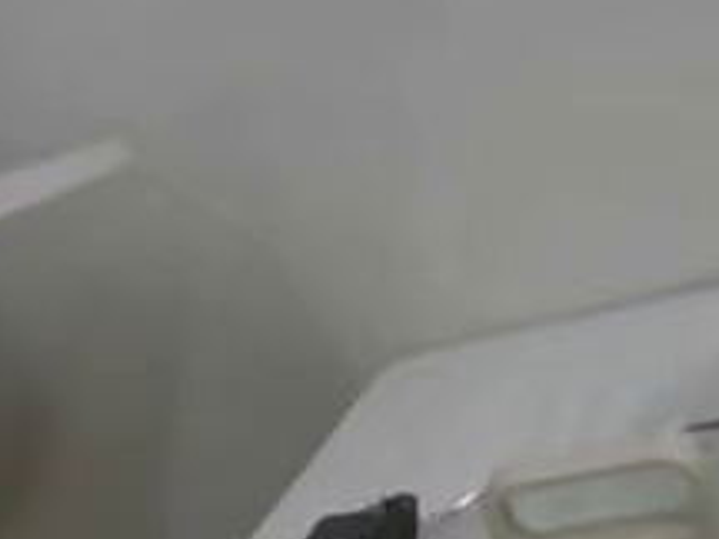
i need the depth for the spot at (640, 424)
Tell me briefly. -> Estimated at 55.8 cm.
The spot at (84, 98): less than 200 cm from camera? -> yes
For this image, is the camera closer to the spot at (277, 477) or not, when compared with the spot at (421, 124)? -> no
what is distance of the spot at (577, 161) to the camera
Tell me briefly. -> Approximately 73.3 cm.
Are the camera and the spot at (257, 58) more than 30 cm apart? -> yes
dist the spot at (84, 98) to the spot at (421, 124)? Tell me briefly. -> Just about 25.3 cm.
